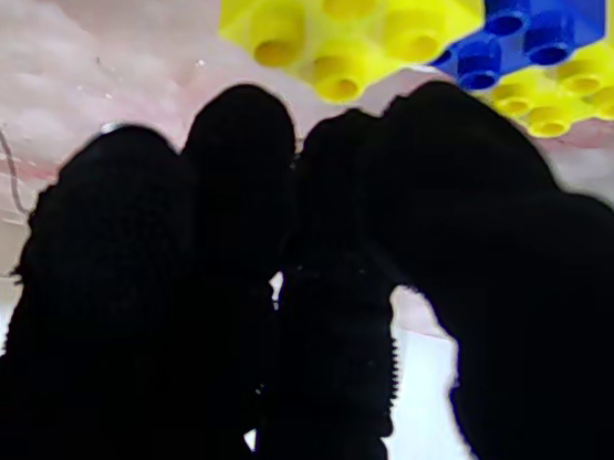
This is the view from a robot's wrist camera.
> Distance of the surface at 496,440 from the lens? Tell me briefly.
68 mm from the camera.
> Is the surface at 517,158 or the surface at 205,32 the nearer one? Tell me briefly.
It's the surface at 517,158.
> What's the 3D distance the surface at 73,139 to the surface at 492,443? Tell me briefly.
roughly 257 mm
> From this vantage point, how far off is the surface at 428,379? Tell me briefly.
The camera is 742 mm from the surface at 428,379.
